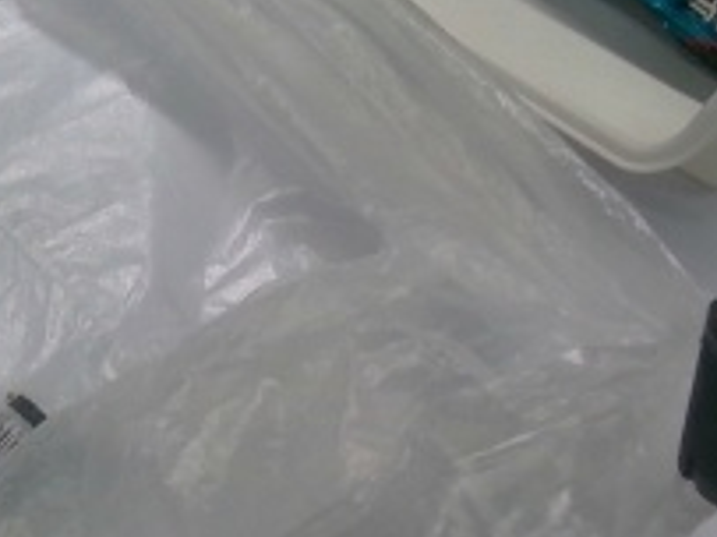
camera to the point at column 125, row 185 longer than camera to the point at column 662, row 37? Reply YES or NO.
NO

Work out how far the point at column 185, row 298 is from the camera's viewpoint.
0.192 m

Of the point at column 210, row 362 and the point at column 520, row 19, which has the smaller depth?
the point at column 210, row 362

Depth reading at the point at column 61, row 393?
0.176 m

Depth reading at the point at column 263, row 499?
0.159 m

